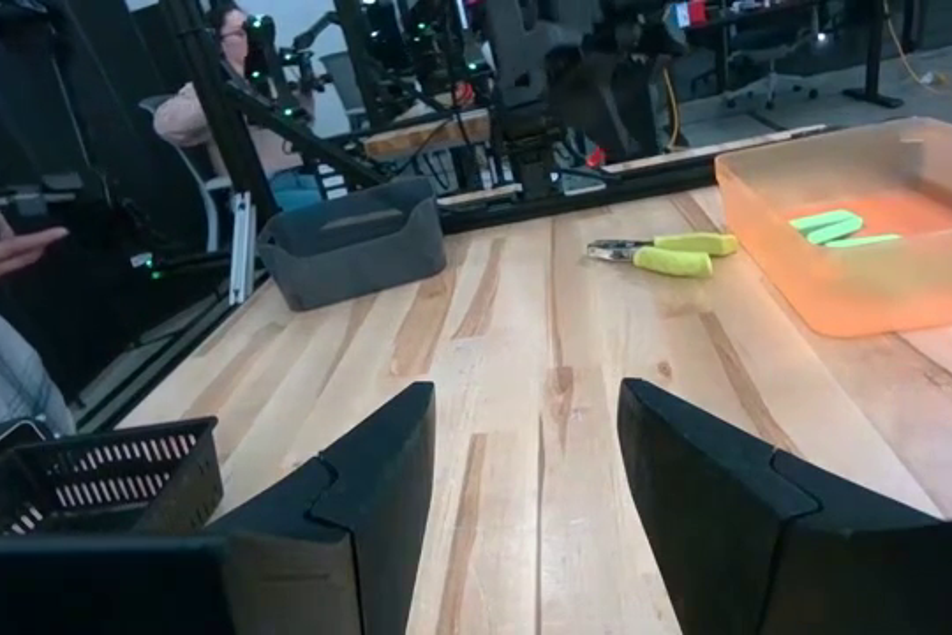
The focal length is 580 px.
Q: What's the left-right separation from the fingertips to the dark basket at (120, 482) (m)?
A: My estimate is 0.247m left.
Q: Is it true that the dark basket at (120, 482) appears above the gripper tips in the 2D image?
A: No.
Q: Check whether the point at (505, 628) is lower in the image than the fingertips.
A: Yes.
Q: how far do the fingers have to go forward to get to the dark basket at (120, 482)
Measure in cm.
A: Estimated 21.2cm.
